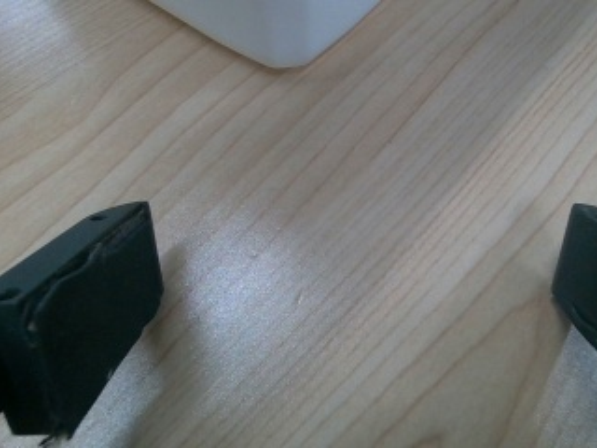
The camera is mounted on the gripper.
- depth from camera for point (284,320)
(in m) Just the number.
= 0.096
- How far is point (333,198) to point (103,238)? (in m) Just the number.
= 0.056
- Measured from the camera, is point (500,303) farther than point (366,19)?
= No.
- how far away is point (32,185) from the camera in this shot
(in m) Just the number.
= 0.114
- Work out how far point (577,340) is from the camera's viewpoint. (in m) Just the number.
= 0.090
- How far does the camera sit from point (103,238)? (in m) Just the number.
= 0.072
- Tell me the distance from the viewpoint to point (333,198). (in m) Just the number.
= 0.108
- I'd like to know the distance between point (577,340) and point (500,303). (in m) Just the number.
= 0.019
